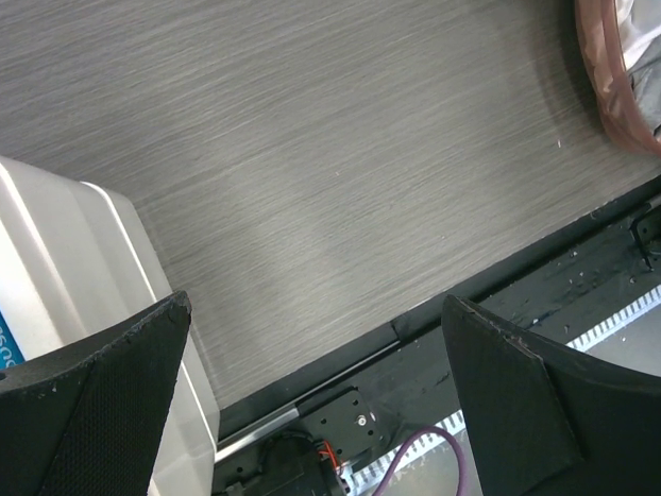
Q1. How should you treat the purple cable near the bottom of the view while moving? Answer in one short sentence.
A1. Keep your fingers clear of the cable so you don't snag or pull it.

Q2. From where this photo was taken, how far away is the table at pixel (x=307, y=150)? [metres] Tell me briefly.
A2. 0.448 m from the camera.

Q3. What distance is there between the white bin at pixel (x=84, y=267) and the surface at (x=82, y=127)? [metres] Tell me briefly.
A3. Best guess: 0.235 m.

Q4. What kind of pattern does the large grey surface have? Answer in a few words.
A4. Streaky, wood-grain-like lines

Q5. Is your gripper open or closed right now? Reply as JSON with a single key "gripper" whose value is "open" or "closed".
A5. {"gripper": "open"}

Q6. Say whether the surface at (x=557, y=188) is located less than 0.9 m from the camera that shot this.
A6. Yes.

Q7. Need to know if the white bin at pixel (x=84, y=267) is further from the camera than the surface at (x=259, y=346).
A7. No.

